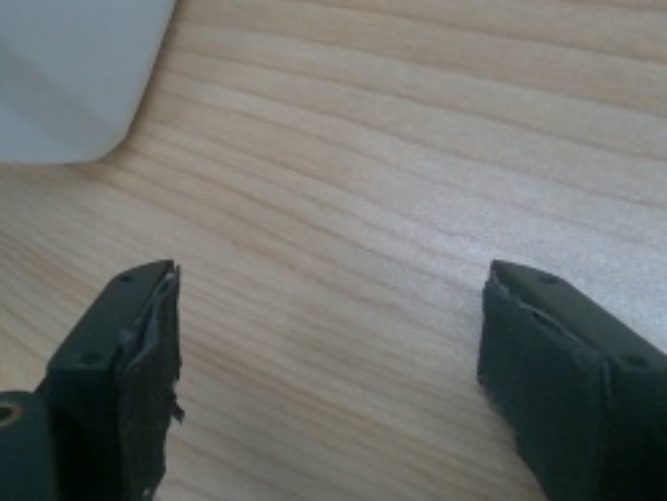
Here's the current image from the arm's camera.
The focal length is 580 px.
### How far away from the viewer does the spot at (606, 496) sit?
approx. 7.1 cm

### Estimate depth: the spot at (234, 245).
approx. 13.8 cm

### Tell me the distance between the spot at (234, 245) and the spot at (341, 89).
approx. 4.5 cm

